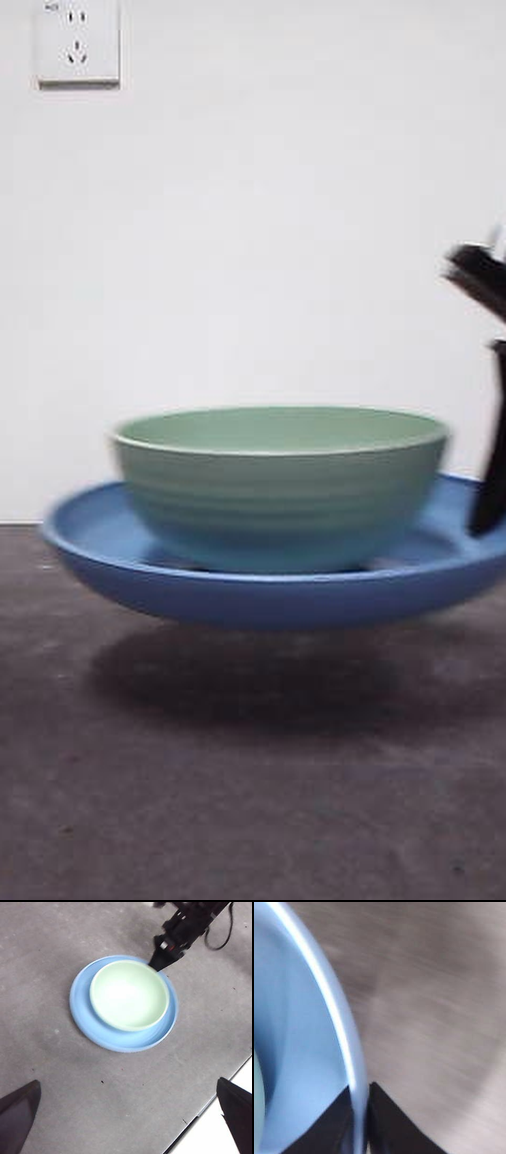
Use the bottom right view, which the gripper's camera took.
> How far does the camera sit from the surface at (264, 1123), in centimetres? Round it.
Approximately 15 centimetres.
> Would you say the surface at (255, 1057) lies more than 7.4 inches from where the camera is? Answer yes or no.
No.
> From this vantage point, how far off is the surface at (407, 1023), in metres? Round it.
Approximately 0.18 metres.
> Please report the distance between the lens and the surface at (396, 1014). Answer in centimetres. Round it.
Approximately 18 centimetres.
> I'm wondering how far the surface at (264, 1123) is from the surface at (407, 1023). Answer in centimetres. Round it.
Approximately 9 centimetres.
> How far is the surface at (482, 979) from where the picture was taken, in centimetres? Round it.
Approximately 16 centimetres.
